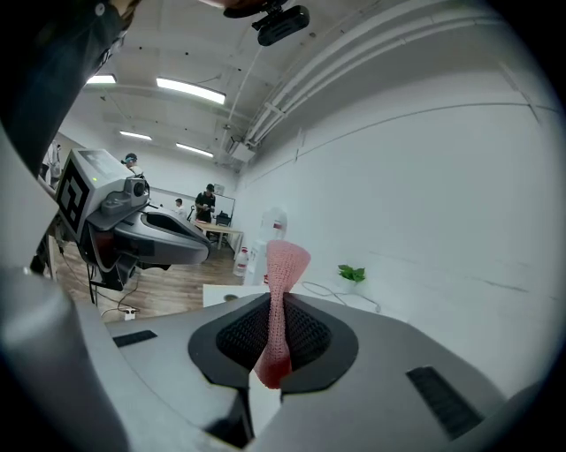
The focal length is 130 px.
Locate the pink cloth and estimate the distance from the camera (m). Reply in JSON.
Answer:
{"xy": [281, 290], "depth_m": 0.104}

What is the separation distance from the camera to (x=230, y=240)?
13.228 ft

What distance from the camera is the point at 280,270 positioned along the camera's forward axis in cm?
11.5

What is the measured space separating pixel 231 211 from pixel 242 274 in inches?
106.42

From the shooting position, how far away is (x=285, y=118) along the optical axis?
8.168 ft

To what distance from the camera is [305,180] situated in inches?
61.31

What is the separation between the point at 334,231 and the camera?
1.103 m

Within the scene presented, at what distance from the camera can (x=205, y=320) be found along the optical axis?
57 millimetres

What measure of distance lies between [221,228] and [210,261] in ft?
2.533

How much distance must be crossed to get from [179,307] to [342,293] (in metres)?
1.639

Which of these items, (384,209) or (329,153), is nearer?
(384,209)

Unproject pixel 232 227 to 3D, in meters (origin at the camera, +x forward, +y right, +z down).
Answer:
(4.160, -1.597, -0.082)

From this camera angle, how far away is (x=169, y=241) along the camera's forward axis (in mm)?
114

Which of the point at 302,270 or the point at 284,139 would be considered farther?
the point at 284,139

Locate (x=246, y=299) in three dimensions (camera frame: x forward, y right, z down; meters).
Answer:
(0.095, -0.027, 0.054)

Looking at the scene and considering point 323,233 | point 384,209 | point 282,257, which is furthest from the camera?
point 323,233

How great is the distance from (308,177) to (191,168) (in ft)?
14.850

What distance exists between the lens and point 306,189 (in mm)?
1510
